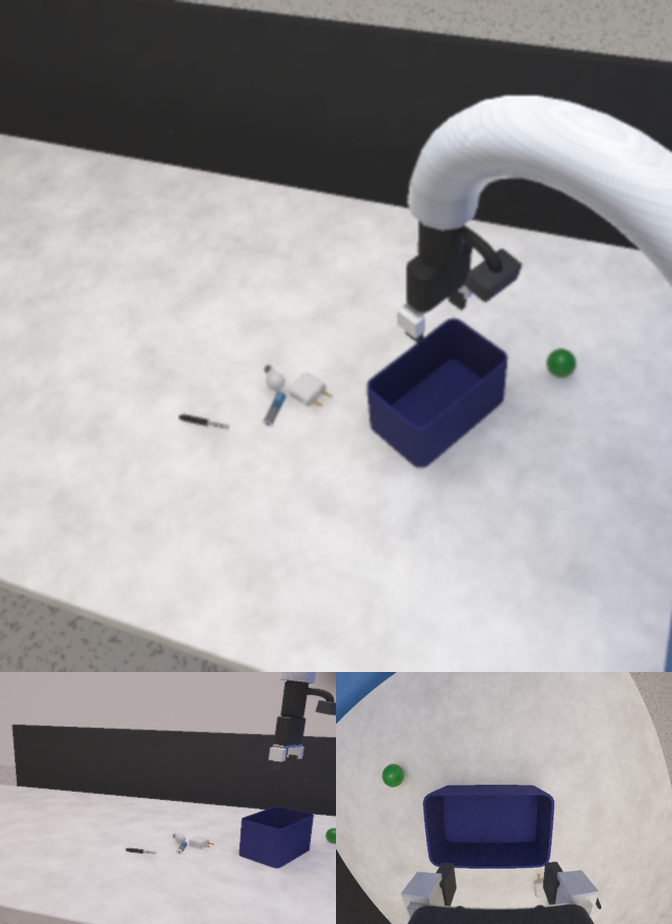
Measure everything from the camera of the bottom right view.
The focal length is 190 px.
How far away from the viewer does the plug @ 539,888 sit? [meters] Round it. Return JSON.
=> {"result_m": 0.33}
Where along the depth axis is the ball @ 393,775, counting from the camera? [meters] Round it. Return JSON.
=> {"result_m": 0.27}
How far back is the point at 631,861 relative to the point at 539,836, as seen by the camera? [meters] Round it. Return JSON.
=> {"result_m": 0.06}
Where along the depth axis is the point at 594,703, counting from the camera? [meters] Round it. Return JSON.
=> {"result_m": 0.30}
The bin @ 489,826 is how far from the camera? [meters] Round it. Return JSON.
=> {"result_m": 0.32}
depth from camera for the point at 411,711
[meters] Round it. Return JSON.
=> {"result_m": 0.29}
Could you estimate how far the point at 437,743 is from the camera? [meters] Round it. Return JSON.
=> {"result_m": 0.30}
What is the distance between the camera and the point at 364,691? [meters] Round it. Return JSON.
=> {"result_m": 0.28}
